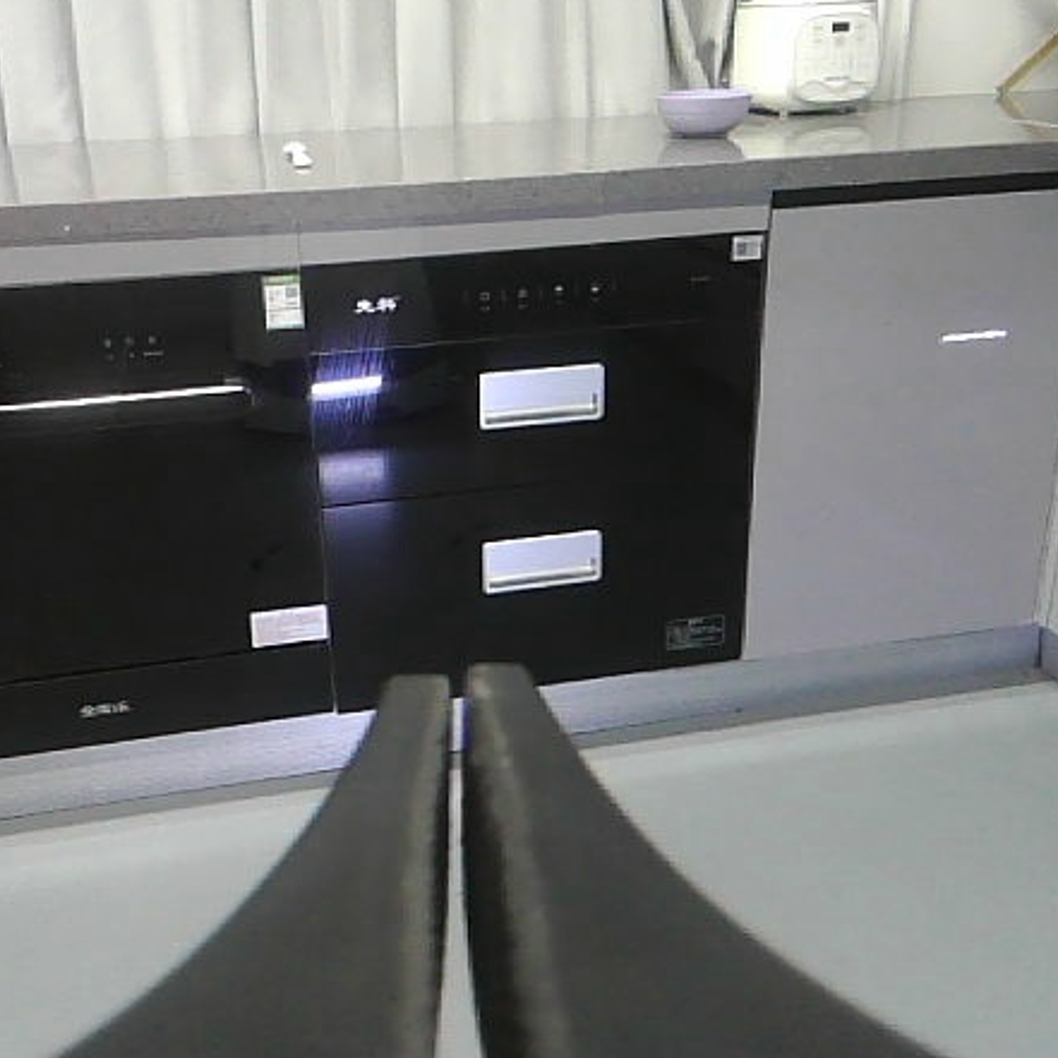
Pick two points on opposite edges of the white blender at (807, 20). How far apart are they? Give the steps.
Real size: about 21.6 cm
Opposite edges: (735, 20), (876, 20)
Apparent size = 876 - 735 = 141 px
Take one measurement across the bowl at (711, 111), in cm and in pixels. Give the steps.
Real size: about 11.6 cm
Opposite edges: (660, 111), (747, 111)
Apparent size = 747 - 660 = 87 px
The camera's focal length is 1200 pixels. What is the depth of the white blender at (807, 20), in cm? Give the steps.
Distance = focal length * real size / apparent size = 1200 * 21.6 / 141 = 183.8 cm
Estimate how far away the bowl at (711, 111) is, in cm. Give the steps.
Distance = focal length * real size / apparent size = 1200 * 11.6 / 87 = 160.0 cm
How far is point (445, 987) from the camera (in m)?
1.309
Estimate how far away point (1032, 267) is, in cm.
159.0
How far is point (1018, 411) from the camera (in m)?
1.670
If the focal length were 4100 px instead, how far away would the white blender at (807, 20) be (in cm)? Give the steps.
Distance = focal length * real size / apparent size = 4100 * 21.6 / 141 = 628.1 cm
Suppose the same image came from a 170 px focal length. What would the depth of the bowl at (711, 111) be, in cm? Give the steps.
Distance = focal length * real size / apparent size = 170 * 11.6 / 87 = 22.7 cm
